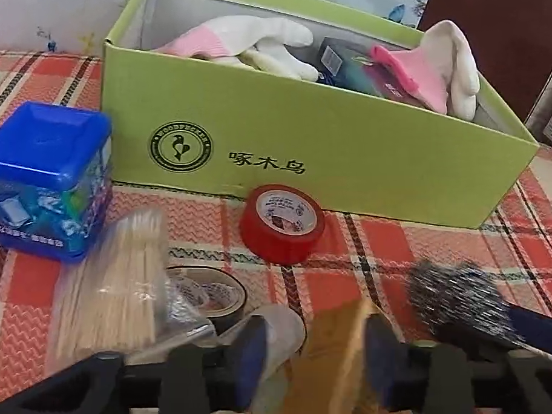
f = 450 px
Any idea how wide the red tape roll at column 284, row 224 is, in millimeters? about 44 millimeters
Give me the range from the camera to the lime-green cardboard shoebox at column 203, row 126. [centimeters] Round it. about 23 centimeters
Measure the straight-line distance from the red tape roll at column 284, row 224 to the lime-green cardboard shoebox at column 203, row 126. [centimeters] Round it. about 7 centimeters
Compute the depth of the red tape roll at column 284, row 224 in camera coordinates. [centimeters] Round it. about 24 centimeters
